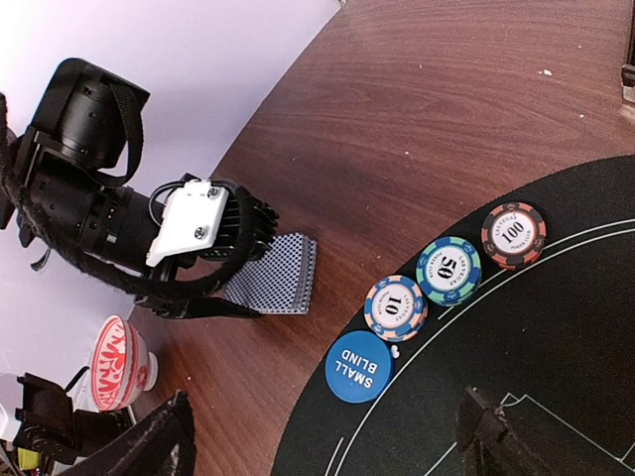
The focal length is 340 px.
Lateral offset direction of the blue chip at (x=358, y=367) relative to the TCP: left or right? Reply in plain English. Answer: Right, no doubt.
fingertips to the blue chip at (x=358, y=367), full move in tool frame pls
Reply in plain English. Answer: It's 0.8 inches right, 2.9 inches down and 3.6 inches forward in the gripper's frame.
